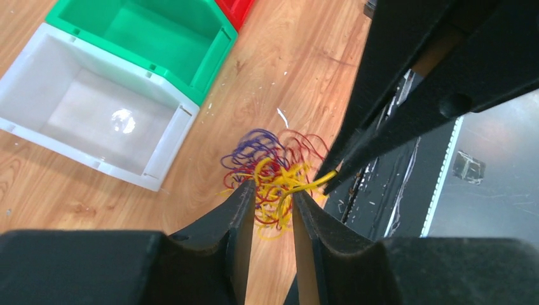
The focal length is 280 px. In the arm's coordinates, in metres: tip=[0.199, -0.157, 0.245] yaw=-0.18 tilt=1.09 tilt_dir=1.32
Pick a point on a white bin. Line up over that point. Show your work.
White bin: at (86, 105)
Spot straight below the gripper: (248, 204)
Error right in the picture ≈ -0.220 m
Error up in the picture ≈ 0.123 m
Picture right, in the arm's axes = (cos(yaw), sin(yaw)) = (cos(-0.18), sin(-0.18)) = (0.984, -0.179)
Picture up, in the arm's axes = (-sin(yaw), cos(yaw)) = (0.179, 0.984)
Move = error right × picture right + error up × picture up = -0.220 × (0.984, -0.179) + 0.123 × (0.179, 0.984) = (-0.194, 0.160) m
Target = tip + move = (0.199, -0.157) + (-0.194, 0.160) = (0.005, 0.003) m
Length of the move = √((-0.194)² + 0.160²) = 0.251 m
Lined up to begin with (within 0.02 m)? 0.251 ≥ 0.02, so no
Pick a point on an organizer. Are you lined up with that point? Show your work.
Organizer: at (173, 36)
Spot straight below the gripper: (248, 204)
Error right in the picture ≈ -0.120 m
Error up in the picture ≈ 0.237 m
Picture right, in the arm's axes = (cos(yaw), sin(yaw)) = (cos(-0.18), sin(-0.18)) = (0.984, -0.179)
Picture up, in the arm's axes = (-sin(yaw), cos(yaw)) = (0.179, 0.984)
Move = error right × picture right + error up × picture up = -0.120 × (0.984, -0.179) + 0.237 × (0.179, 0.984) = (-0.076, 0.255) m
Target = tip + move = (0.199, -0.157) + (-0.076, 0.255) = (0.123, 0.098) m
Length of the move = √((-0.076)² + 0.255²) = 0.266 m
Lined up (within 0.02 m)? 0.266 ≥ 0.02, so no
